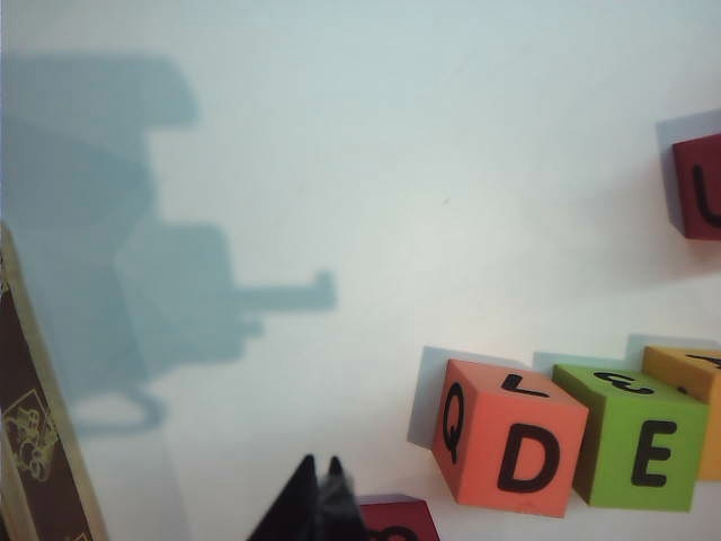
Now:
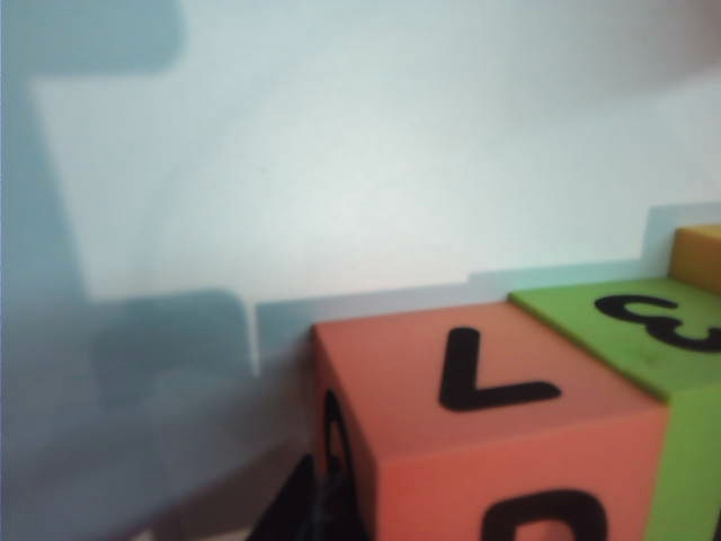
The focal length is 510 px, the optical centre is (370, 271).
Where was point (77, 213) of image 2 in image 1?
[432, 315]
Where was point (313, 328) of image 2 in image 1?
[510, 374]
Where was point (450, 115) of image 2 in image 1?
[577, 290]
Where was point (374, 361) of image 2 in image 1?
[542, 386]
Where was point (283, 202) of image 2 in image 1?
[504, 318]
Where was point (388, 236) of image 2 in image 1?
[546, 338]
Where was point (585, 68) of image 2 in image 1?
[641, 274]
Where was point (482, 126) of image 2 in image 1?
[592, 295]
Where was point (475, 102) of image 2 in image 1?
[589, 285]
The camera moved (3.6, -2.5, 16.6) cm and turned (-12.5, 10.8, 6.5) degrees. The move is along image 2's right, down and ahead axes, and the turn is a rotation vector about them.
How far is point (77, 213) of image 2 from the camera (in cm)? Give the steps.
Same point in image 1: (432, 315)
Lens distortion: small
Without the rotation = (432, 315) rotated by (12.5, -10.8, -6.5) degrees = (334, 201)
Disparity in x = 334 - 77 = 257 px
Pixels from centre = 334 - 370 = -36 px
Depth = (focal length * move right - pixels from centre * move ahead) / disparity = (510 * 3.6 - (-36) * 16.6) / 257 = (1836 - (-597.6)) / 257 = 2433.6 / 257 = 9.5 cm
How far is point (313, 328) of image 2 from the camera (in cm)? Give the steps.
Same point in image 1: (510, 374)
Lens distortion: small
Without the rotation = (510, 374) rotated by (12.5, -10.8, -6.5) degrees = (413, 249)
Disparity in x = 413 - 313 = 100 px
Pixels from centre = 413 - 370 = 43 px
Depth = (focal length * move right - pixels from centre * move ahead) / disparity = (510 * 3.6 - 43 * 16.6) / 100 = (1836 - 713.8) / 100 = 1122.2 / 100 = 11.2 cm
